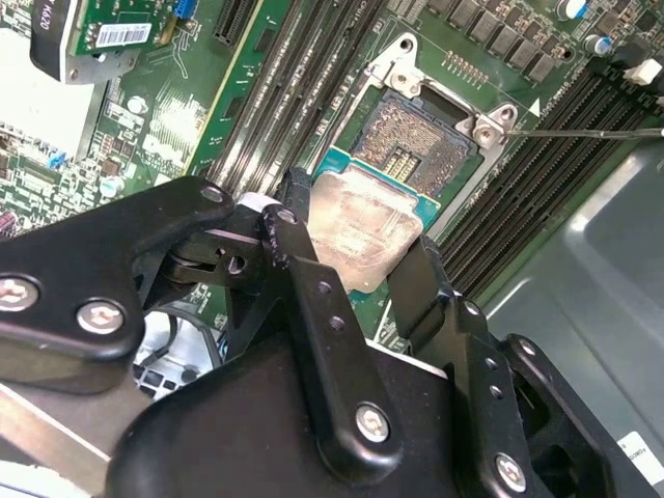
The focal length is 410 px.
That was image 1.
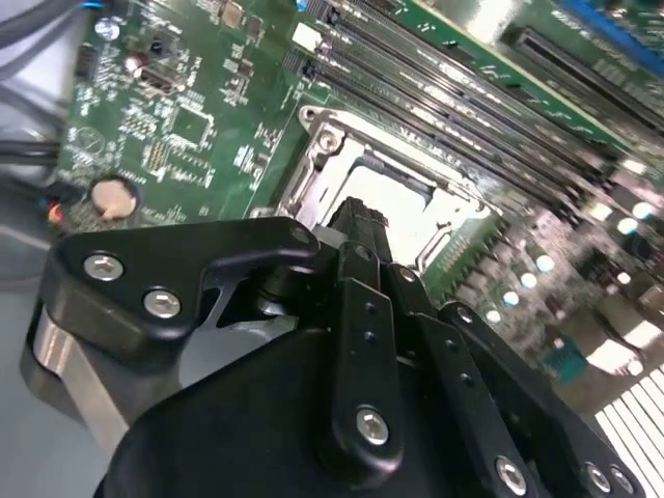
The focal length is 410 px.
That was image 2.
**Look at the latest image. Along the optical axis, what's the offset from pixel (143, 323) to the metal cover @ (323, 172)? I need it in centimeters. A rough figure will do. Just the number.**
12

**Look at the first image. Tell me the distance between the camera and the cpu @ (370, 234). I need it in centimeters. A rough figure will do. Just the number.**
15

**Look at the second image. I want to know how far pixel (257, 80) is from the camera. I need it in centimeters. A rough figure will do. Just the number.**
17

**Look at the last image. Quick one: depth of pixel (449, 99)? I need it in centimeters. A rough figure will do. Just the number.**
17

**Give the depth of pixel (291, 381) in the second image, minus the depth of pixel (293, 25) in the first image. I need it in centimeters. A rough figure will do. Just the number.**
-10

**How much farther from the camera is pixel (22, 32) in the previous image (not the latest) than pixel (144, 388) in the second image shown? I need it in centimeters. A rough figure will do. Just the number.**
11

